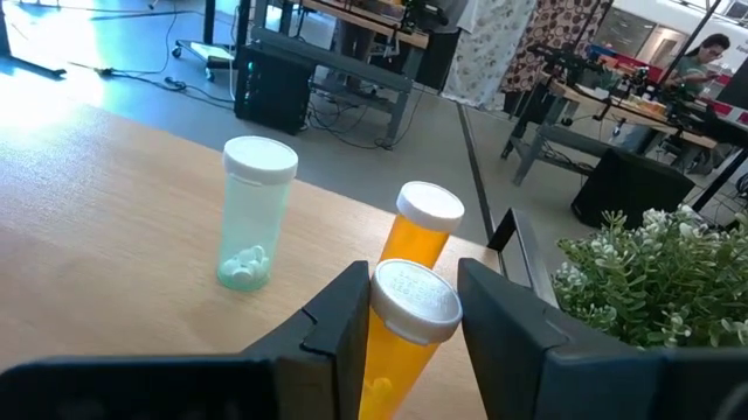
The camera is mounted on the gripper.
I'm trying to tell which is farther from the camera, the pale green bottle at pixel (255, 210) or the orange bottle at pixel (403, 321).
pale green bottle

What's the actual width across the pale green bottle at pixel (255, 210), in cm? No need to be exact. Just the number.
2

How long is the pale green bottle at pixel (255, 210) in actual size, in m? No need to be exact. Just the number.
0.06

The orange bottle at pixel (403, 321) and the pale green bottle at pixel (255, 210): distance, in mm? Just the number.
76

